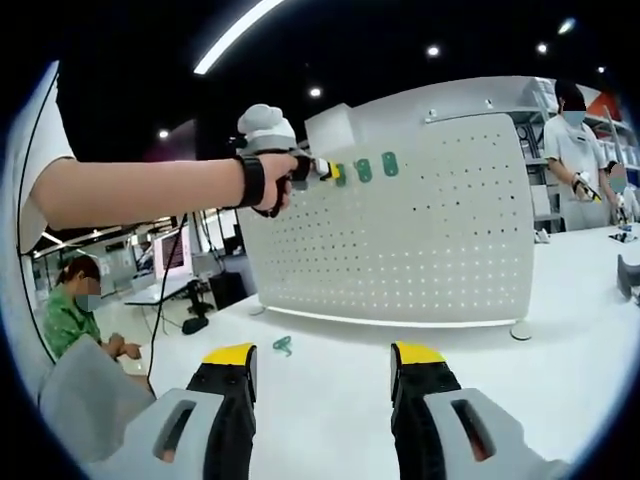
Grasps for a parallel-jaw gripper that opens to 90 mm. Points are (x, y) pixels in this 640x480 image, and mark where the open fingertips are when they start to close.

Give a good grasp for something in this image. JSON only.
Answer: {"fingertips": [[265, 353], [298, 336]]}

